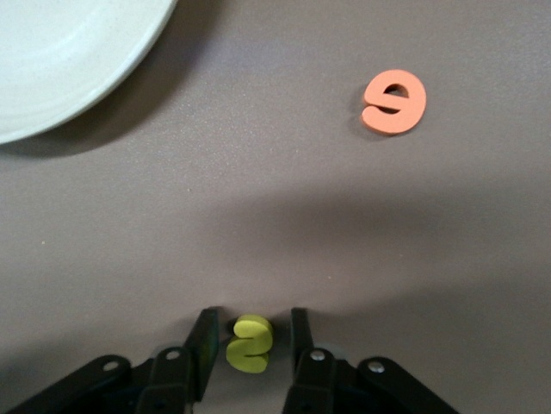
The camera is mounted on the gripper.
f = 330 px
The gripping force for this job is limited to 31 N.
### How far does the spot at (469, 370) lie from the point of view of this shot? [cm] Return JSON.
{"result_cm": 15.4}

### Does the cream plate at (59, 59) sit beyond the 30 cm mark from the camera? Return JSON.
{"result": false}

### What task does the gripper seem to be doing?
Picking up or placing a small toy character

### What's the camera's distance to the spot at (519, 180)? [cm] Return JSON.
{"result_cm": 14.6}

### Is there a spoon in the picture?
No, no spoon is visible.

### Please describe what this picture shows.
A black two-fingered gripper is around a small yellow-green character shaped like a 3 on a grey surface, with an orange character shaped like an e and part of a pale round dish also in view.

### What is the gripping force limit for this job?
The gripping force limit is 31 N.

